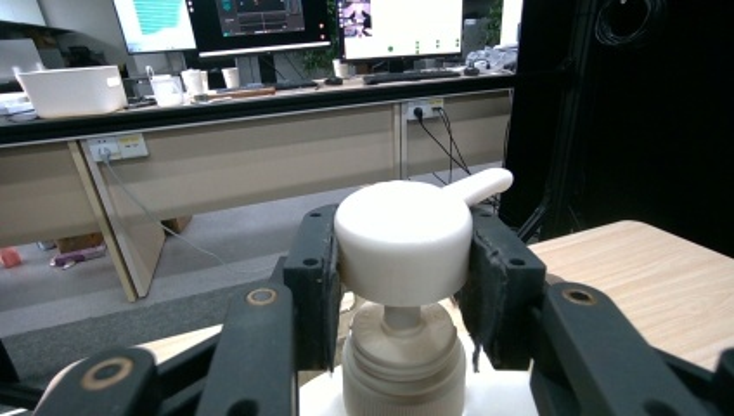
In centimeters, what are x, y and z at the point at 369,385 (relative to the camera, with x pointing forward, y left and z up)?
(8.8, -0.1, -4.2)

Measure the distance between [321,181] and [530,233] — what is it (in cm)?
89.1

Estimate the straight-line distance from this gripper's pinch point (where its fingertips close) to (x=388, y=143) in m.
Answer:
1.584

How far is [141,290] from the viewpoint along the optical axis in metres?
1.552

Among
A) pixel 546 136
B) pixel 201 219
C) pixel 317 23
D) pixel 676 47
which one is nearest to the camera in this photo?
pixel 676 47

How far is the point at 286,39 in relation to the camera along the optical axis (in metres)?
1.697

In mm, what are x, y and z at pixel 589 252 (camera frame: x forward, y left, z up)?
(531, -315, -62)

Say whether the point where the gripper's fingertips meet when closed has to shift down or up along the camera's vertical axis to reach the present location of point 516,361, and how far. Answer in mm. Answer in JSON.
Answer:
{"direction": "down", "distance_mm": 25}

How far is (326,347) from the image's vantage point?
0.260 ft

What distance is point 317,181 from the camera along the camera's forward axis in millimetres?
1635

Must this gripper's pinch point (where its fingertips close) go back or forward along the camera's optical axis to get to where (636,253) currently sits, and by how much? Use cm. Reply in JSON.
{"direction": "forward", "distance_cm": 40.8}

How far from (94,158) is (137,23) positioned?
2.833 m

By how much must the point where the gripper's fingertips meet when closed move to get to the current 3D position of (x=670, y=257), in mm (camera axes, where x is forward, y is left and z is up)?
(395, -405, -59)

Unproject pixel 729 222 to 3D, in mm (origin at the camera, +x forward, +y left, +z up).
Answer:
(1016, -986, -39)

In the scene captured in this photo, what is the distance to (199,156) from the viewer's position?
4.683 feet

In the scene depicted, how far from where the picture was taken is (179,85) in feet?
4.875

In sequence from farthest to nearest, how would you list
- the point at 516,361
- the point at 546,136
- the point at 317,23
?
the point at 317,23 → the point at 546,136 → the point at 516,361

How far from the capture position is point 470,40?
4.800 meters

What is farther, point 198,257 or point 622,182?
point 198,257

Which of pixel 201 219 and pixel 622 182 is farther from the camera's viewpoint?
pixel 201 219

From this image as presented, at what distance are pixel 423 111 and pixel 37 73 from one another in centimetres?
136.7

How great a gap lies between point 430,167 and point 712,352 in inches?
56.96

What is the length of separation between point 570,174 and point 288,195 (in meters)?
1.107

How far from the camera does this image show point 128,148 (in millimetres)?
1324

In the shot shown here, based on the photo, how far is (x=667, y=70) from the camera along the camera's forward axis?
3.499 ft

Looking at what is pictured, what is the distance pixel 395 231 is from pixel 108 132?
39.91 inches

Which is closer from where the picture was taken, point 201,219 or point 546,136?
point 546,136
